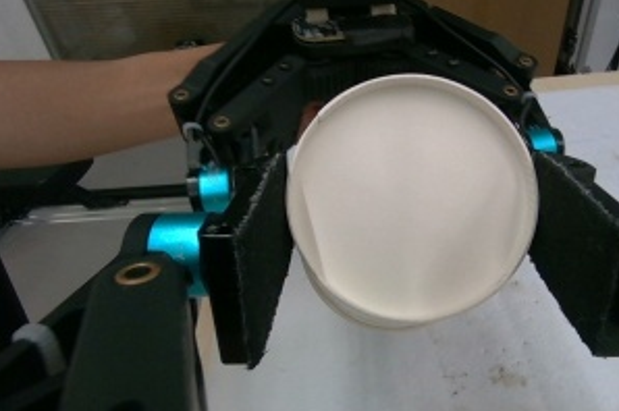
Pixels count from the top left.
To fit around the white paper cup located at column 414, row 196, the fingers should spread 5.4 cm.
